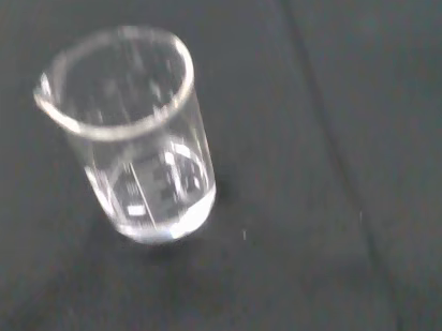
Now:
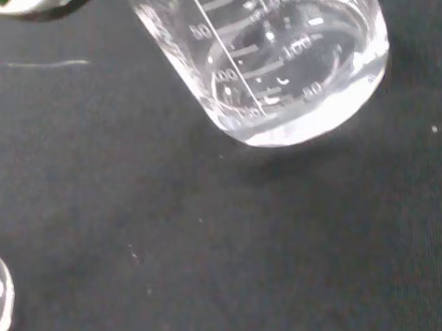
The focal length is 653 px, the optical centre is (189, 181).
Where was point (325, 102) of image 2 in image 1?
[185, 217]
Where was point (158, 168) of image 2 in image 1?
[74, 253]
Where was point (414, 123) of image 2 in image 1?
[232, 230]
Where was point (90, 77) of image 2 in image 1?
[0, 181]
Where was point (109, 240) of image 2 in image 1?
[48, 303]
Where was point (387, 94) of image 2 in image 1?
[216, 211]
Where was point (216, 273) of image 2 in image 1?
[129, 320]
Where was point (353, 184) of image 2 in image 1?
[204, 265]
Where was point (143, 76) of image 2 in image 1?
[46, 184]
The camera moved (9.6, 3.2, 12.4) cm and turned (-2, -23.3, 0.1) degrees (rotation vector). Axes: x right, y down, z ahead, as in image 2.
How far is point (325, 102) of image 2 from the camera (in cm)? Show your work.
Same point in image 1: (185, 217)
Lens distortion: small
Corrected for the turn = (185, 217) rotated by (2, 23.3, -0.1) degrees = (465, 196)
Disparity in x = 465 - 325 = 140 px
Pixels from centre = 465 - 189 = 276 px
Depth = (focal length · move right - pixels from centre · move ahead) / disparity = (653 · 9.6 - 276 · 12.4) / 140 = (6268.8 - 3422.4) / 140 = 2846.4 / 140 = 20.3 cm
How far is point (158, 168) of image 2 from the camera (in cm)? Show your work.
Same point in image 1: (74, 253)
Lens distortion: small
Corrected for the turn = (74, 253) rotated by (2, 23.3, -0.1) degrees = (344, 230)
Disparity in x = 344 - 158 = 186 px
Pixels from centre = 344 - 189 = 155 px
Depth = (focal length · move right - pixels from centre · move ahead) / disparity = (653 · 9.6 - 155 · 12.4) / 186 = (6268.8 - 1922) / 186 = 4346.8 / 186 = 23.4 cm
